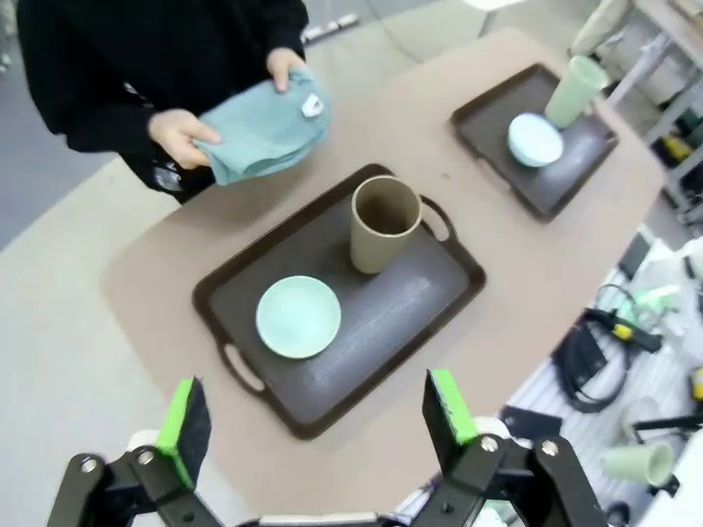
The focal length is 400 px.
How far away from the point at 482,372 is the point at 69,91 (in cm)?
77.5

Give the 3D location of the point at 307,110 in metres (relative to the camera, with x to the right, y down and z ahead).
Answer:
(-0.062, -0.242, 0.576)

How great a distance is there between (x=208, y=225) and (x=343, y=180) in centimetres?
23.9

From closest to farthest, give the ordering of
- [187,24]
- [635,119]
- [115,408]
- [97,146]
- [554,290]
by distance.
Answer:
[187,24]
[97,146]
[554,290]
[115,408]
[635,119]

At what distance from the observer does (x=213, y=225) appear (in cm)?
64.0

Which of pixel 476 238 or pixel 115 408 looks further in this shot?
pixel 115 408

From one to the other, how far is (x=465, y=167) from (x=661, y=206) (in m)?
2.09

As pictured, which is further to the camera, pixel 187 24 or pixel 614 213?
pixel 614 213

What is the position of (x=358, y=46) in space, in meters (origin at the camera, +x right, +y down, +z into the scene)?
(0.064, -1.312, 2.111)

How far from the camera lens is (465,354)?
599 millimetres

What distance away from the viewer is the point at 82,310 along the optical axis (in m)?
1.42

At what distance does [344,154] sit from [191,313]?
384 mm

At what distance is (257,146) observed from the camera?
550 mm

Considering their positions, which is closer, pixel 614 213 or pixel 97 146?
pixel 97 146

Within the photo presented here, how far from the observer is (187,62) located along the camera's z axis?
540 mm

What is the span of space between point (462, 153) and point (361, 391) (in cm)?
48.1

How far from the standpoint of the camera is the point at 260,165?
1.797ft

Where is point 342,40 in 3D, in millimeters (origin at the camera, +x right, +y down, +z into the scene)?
(-34, -1371, 2127)

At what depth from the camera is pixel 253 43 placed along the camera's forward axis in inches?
23.77

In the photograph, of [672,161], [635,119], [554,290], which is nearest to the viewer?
[554,290]

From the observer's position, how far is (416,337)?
23.47 inches

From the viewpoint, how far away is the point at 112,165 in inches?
65.83

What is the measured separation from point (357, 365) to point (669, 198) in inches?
96.88
